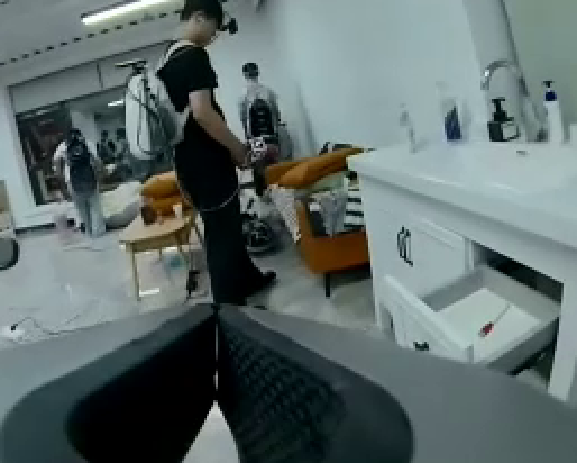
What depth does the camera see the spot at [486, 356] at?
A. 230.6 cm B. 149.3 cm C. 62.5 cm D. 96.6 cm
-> C
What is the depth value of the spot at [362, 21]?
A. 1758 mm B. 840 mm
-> A
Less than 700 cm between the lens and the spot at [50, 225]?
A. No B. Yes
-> B
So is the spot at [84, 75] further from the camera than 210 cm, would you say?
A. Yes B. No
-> A
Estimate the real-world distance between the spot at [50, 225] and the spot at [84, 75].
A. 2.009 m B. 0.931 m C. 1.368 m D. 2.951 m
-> A
